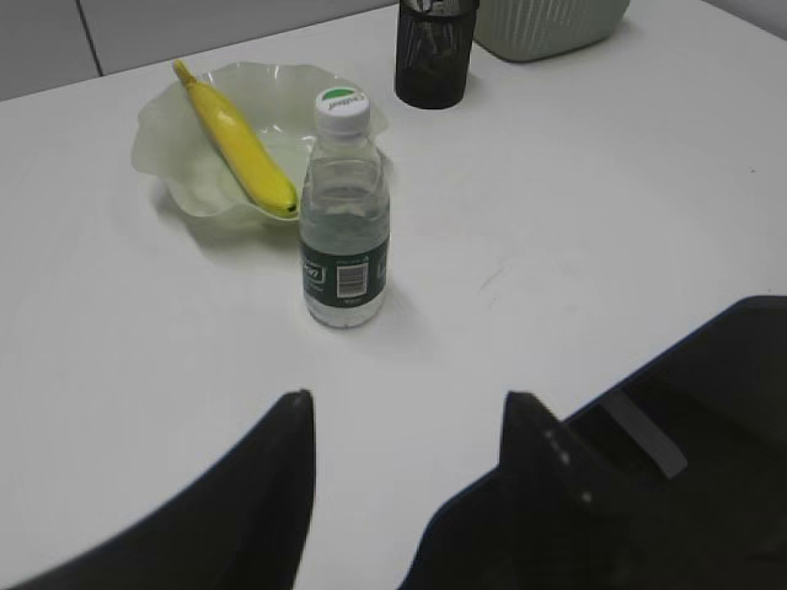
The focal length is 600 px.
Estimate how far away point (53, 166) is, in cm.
54.4
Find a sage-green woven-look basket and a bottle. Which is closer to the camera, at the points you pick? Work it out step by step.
Sage-green woven-look basket: pixel (518, 30), depth: about 67.9 cm
Bottle: pixel (346, 205), depth: about 36.3 cm
Depths: 36.3 < 67.9
Closer: bottle
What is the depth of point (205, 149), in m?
0.556
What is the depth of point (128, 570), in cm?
6.3
